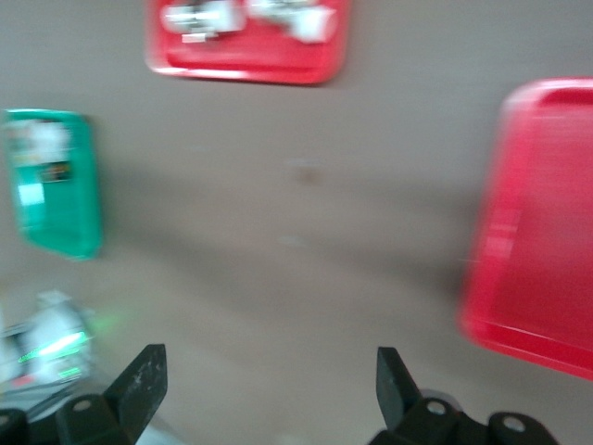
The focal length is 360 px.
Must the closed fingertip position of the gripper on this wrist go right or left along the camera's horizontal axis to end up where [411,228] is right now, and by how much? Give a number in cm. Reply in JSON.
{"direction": "right", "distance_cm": 17.1}

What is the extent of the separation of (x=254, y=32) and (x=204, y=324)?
559 millimetres

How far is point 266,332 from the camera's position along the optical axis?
0.678m

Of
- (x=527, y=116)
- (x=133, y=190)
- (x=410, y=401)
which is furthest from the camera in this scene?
(x=133, y=190)

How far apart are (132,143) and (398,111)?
533 mm

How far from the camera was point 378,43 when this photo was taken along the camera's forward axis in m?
0.473

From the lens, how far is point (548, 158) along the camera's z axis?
415 mm

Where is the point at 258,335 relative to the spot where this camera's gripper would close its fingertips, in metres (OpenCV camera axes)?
(-0.066, 0.154, 0.525)

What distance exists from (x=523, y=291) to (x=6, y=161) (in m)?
1.216

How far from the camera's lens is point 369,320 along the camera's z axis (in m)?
0.574

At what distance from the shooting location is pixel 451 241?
0.488 metres

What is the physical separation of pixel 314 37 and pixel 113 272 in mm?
702

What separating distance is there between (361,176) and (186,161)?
0.339 m

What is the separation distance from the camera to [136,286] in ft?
2.713

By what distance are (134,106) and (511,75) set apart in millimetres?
640

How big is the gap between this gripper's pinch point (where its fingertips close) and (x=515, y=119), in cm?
38.6

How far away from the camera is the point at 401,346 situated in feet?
1.833

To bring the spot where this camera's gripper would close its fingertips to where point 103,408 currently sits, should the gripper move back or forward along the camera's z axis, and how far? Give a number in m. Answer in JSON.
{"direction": "back", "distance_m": 0.056}

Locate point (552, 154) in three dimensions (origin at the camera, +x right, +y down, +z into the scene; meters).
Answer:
(0.294, -0.081, 0.412)

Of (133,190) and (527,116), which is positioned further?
(133,190)

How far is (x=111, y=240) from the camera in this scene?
2.719 feet

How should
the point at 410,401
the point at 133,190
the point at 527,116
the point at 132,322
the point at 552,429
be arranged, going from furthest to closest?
1. the point at 132,322
2. the point at 133,190
3. the point at 552,429
4. the point at 527,116
5. the point at 410,401

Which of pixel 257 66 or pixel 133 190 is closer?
pixel 257 66

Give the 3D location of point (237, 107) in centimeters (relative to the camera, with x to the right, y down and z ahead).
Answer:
(-10.1, -19.4, 59.3)

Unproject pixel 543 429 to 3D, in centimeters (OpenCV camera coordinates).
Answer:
(6.6, 5.5, 9.6)

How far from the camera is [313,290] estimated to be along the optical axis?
60.9 cm

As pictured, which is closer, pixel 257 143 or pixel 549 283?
pixel 549 283
